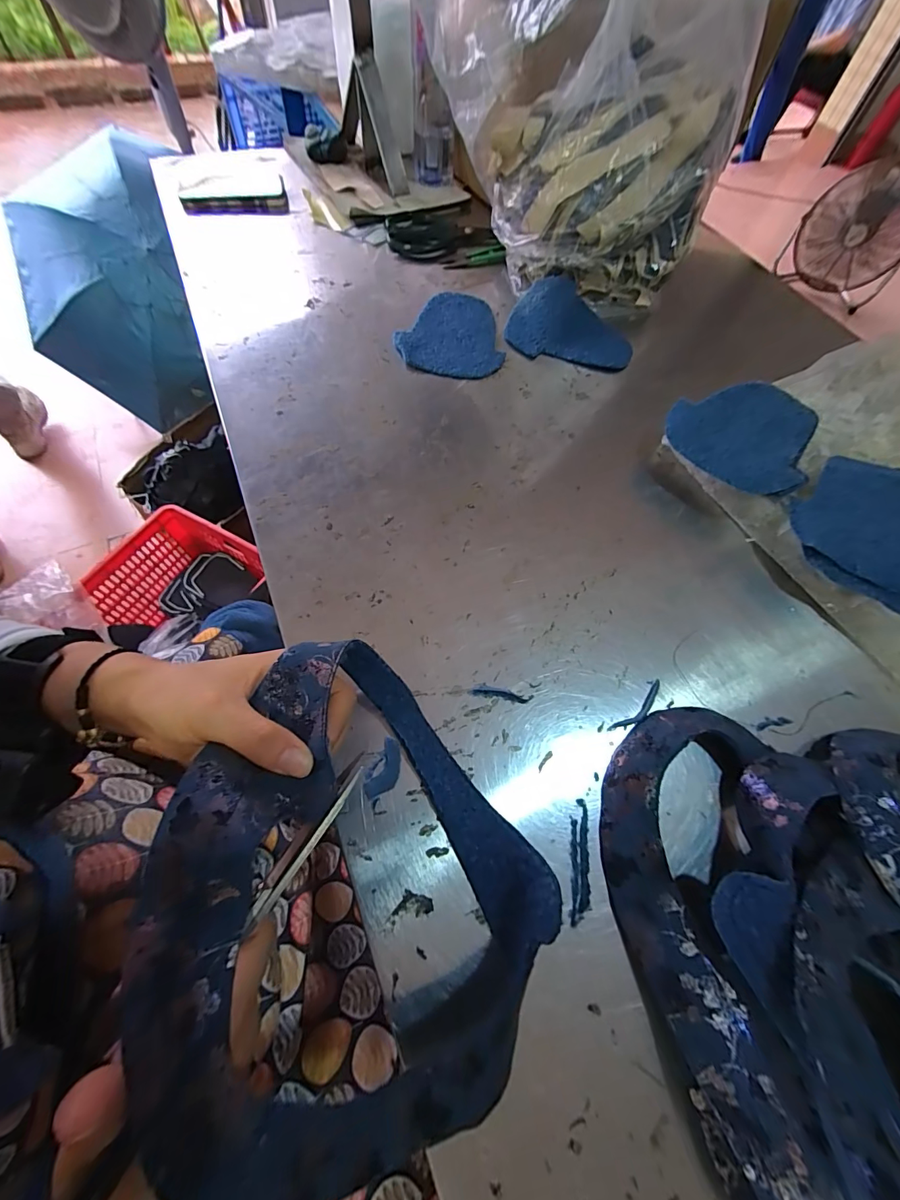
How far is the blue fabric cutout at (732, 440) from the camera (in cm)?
40.5
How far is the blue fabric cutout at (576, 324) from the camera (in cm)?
50.7
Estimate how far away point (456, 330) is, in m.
0.495
